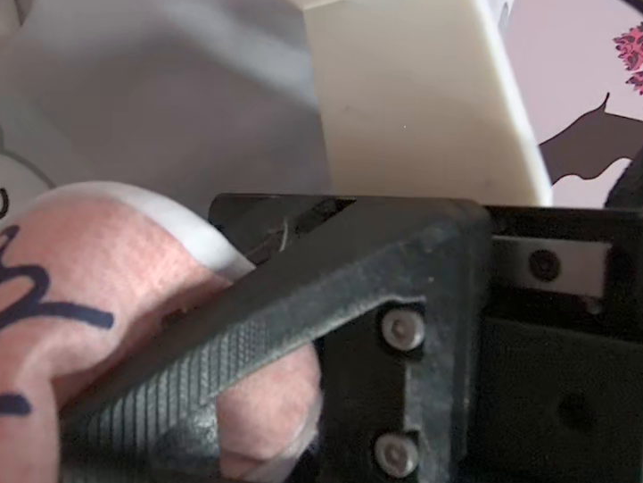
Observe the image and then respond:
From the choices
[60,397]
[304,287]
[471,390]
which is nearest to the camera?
[60,397]

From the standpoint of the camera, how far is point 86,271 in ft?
0.252

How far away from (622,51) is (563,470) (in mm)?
631

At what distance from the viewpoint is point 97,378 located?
0.077m

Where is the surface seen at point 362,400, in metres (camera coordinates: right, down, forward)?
(0.006, 0.027, 0.113)

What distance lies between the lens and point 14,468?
63mm

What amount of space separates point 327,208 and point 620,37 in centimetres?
62.5

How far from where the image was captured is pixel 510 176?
0.444ft

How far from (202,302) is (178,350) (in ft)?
0.042

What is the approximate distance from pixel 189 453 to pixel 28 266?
0.035 meters

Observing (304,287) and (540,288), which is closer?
(304,287)

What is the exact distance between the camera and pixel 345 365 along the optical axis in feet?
0.373

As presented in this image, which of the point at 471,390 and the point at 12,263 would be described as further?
the point at 471,390

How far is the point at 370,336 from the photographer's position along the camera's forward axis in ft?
0.365

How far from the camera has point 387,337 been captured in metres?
0.110

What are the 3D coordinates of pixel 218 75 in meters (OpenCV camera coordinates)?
(-0.032, -0.046, 0.176)

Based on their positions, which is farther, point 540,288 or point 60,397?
point 540,288

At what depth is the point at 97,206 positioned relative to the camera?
8.3 centimetres

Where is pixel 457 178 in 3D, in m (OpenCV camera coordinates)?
(0.028, -0.013, 0.140)

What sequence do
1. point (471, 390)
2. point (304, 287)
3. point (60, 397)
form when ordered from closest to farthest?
1. point (60, 397)
2. point (304, 287)
3. point (471, 390)

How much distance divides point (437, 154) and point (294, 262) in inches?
2.07

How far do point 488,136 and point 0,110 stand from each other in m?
0.123

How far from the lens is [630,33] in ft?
2.165
